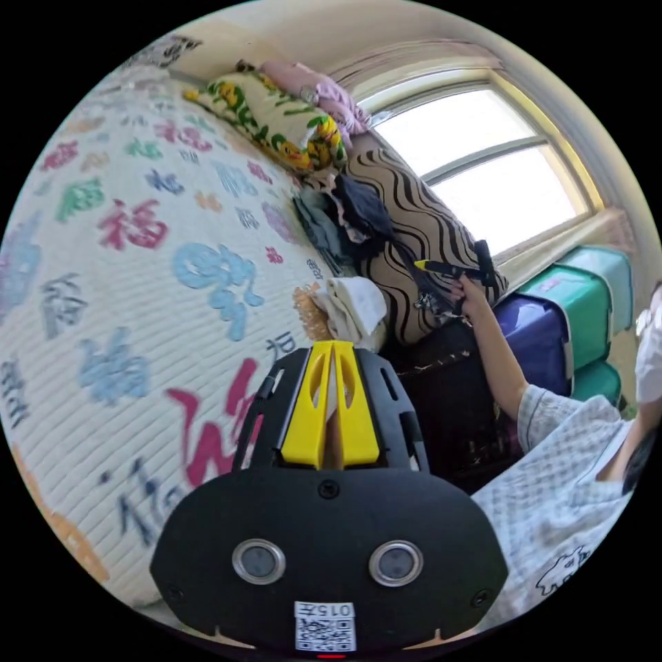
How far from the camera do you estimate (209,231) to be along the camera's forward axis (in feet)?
1.112

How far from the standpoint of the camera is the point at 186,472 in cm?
16.9

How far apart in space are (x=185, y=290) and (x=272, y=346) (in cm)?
19.6

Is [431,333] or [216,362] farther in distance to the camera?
[431,333]

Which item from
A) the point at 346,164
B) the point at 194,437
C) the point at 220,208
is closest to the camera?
the point at 194,437

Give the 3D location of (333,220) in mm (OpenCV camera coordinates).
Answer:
(-5, -517, 768)

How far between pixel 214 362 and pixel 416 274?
110.0cm

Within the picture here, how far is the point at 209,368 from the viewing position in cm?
25.9

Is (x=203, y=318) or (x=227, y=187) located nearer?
(x=203, y=318)

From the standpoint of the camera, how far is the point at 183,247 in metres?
0.277

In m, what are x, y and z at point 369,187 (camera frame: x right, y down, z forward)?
(0.210, -0.903, 0.951)

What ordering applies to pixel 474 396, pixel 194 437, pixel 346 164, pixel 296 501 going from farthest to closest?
pixel 346 164 → pixel 474 396 → pixel 194 437 → pixel 296 501

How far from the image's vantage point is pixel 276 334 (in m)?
0.404

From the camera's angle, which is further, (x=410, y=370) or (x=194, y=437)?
(x=410, y=370)

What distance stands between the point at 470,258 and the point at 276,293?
1047 mm

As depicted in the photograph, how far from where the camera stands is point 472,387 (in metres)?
0.678

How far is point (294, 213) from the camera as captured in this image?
0.742m

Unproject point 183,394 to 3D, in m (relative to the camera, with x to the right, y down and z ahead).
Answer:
(-0.208, 0.079, 0.213)

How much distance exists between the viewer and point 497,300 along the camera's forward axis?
0.869 meters

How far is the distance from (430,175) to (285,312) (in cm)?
178.2

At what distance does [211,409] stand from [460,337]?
0.948m

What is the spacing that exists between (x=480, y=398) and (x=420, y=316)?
55.4 cm

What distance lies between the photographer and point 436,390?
74.1 cm
